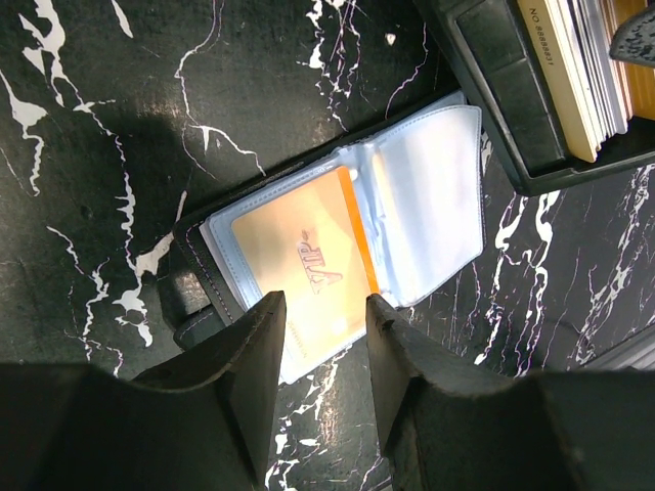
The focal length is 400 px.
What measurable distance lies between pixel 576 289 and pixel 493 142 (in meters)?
0.225

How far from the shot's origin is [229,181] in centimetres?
15.3

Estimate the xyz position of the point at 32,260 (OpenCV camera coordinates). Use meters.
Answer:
(-0.097, 0.004, 0.129)

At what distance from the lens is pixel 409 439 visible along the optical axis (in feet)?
0.235

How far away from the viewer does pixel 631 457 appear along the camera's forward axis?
1.17 inches

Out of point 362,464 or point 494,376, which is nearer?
point 494,376

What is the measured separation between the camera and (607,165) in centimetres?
17.5

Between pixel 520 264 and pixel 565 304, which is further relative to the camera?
pixel 565 304

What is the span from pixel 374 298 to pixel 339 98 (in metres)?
0.084

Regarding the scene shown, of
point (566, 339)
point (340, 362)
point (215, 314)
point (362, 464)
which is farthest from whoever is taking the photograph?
point (566, 339)

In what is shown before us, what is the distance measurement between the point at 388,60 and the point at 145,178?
110 mm

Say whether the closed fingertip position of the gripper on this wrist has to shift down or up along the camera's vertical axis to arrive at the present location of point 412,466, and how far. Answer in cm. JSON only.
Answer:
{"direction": "down", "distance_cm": 1.9}

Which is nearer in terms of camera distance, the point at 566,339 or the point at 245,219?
the point at 245,219

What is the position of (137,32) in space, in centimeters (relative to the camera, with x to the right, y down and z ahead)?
(-5.9, -6.7, 12.2)

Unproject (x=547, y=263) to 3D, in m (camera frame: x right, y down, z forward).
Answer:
(0.165, 0.011, 0.299)

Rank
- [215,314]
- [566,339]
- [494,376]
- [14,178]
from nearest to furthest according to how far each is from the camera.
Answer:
1. [494,376]
2. [14,178]
3. [215,314]
4. [566,339]

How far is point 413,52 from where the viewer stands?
175mm

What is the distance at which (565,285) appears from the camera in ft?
1.079

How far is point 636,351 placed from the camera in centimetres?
48.6

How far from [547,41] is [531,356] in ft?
0.910

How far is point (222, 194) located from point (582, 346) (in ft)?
1.311

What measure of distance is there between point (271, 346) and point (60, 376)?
0.083m

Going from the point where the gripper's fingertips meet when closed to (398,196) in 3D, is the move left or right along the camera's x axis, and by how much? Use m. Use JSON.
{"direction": "right", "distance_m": 0.033}

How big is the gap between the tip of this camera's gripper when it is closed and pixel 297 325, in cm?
3.8

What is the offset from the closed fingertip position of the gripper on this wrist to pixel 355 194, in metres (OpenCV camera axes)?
(0.013, -0.043, 0.023)

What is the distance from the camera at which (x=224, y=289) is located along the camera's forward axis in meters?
0.166

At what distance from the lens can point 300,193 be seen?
0.158m
